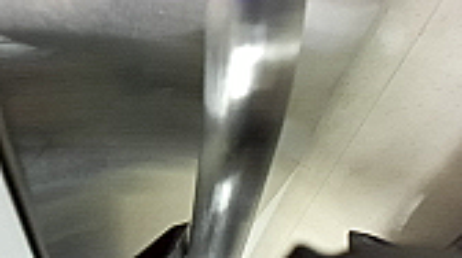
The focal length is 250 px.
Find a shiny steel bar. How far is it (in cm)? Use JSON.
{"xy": [254, 26], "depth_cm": 8.2}
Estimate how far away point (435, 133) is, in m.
0.695
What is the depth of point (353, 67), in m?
0.747
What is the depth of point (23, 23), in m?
0.084
